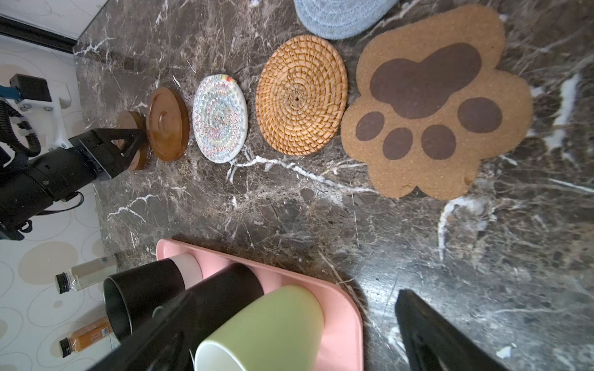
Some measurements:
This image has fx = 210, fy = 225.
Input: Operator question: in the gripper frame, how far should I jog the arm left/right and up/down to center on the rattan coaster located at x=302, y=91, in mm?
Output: 8 millimetres to the right, 71 millimetres up
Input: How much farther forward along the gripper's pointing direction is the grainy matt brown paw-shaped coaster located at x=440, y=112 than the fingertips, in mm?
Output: around 90 millimetres
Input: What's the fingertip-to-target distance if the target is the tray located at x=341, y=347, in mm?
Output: around 166 millimetres
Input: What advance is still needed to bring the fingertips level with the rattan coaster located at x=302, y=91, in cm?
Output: around 15.8 centimetres
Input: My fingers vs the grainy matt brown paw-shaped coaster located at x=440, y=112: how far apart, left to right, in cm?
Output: 10.4 centimetres to the right
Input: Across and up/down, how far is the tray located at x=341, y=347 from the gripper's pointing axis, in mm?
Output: 47 millimetres to the right, 148 millimetres down
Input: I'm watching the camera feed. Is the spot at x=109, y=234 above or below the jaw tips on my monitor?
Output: above
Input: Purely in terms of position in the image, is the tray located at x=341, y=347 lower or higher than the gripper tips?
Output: lower
